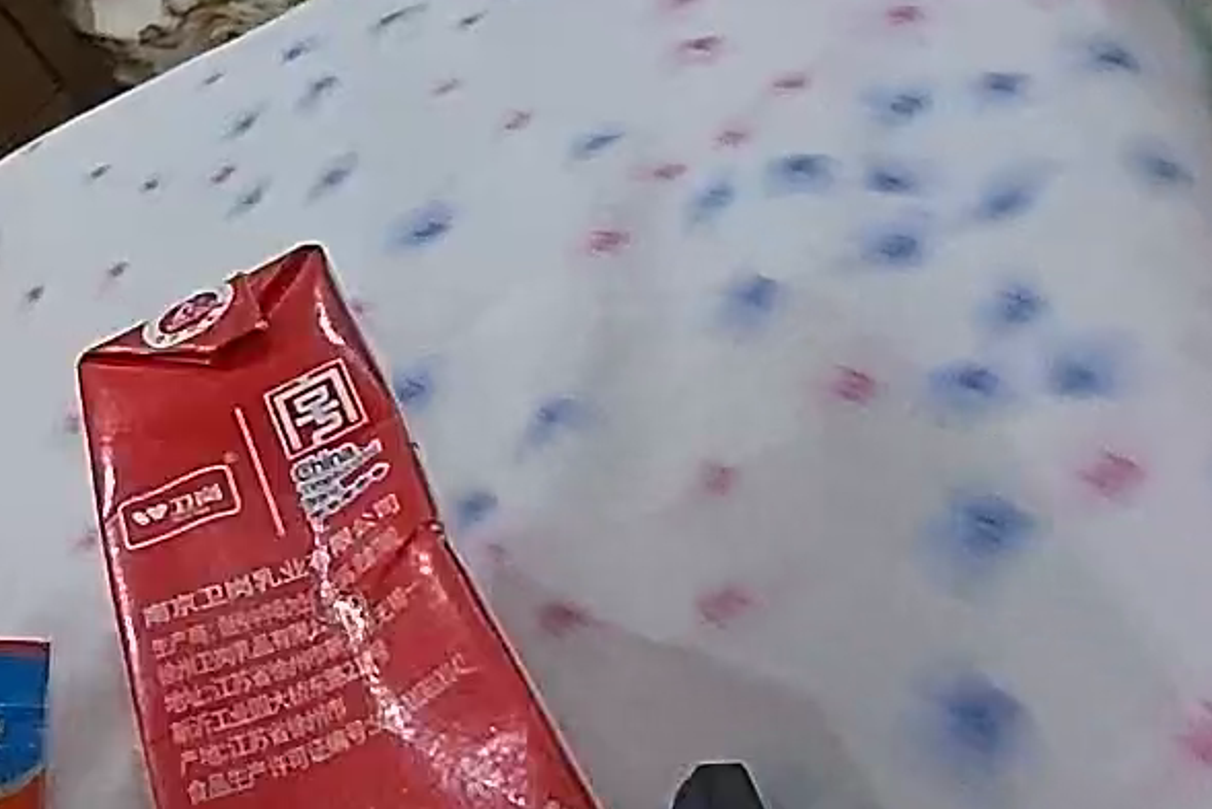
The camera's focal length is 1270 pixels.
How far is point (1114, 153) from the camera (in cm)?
15.5
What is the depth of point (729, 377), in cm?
16.6
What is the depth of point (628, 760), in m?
0.135
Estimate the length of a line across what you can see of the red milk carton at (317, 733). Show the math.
True size ≈ 2.9 cm
Endpoints: (157, 803), (510, 650)
Size in the image = √((510 - 157)² + (803 - 650)²) = 385 px
